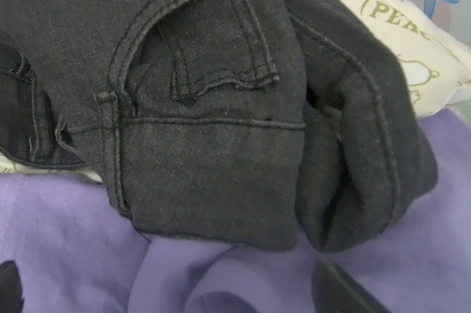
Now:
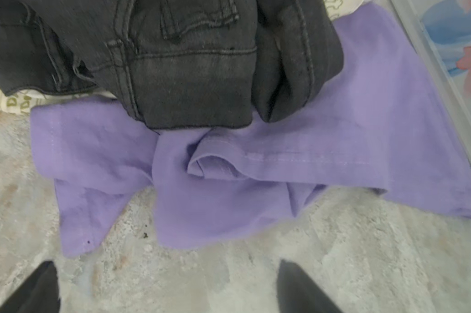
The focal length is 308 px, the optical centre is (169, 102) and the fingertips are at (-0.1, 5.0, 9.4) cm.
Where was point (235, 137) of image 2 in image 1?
[268, 268]
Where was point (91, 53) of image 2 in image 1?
[75, 108]
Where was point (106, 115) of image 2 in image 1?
[82, 202]
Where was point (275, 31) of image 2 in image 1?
[331, 113]
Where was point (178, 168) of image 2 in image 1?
[169, 305]
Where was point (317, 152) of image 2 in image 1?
out of view
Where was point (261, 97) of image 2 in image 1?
[312, 207]
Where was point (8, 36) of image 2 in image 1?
out of view
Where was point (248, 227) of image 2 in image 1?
out of view
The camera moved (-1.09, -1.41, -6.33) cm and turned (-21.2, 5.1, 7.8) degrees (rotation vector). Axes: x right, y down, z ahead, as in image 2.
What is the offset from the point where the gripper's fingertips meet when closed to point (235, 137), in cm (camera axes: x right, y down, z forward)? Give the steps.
Same point in image 1: (268, 268)
Lens distortion: small, but non-square pixels can throw off triangulation
Depth by eye ≈ 21.8 cm
Right of the camera ≈ 4.7 cm
Down from the camera ≈ 2.3 cm
From the fingertips = (right, down, depth) − fingertips = (4.7, 2.3, 21.8) − (-0.1, 5.0, 9.4) = (4.8, -2.7, 12.4) cm
Between the fingers? no
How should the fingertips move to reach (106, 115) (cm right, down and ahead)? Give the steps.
Same point in image 1: (82, 202)
Lens distortion: small
Corrected for the turn = (82, 202) rotated by (21.2, -5.1, -7.8) degrees = (64, 98)
Shift in x = 64 − 106 = -42 px
Pixels from centre = 64 − 169 = -105 px
Depth = (focal length × move right − pixels from centre × move ahead) ÷ shift = (308 × (-1.09) − (-105) × (-6.33)) ÷ (-42) = (-335.72 − 664.65) ÷ (-42) = -1000.37 ÷ (-42) = 23.8 cm
Right of the camera = (x − centre x) × depth ÷ focal length = (106 − 169) × 23.8 ÷ 308 = -4.9 cm
Down from the camera = (y − centre y) × depth ÷ focal length = (115 − 102) × 23.8 ÷ 308 = 1.0 cm
From the fingertips = (right, down, depth) − fingertips = (-4.9, 1.0, 23.8) − (-0.1, 5.0, 9.4) = (-4.8, -4.0, 14.4) cm
Between the fingers? no
